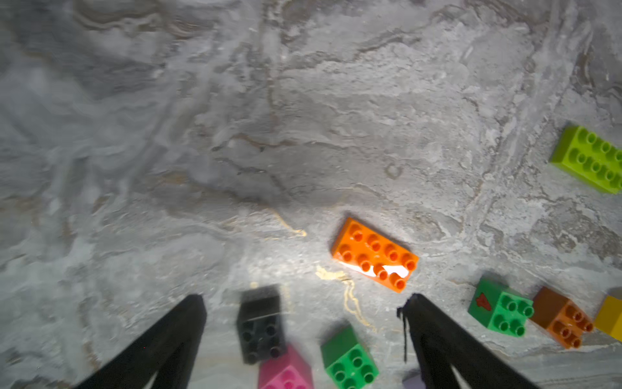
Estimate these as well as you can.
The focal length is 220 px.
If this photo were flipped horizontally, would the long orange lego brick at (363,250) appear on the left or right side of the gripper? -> left
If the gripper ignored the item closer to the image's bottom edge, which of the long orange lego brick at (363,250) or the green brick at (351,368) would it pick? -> the long orange lego brick
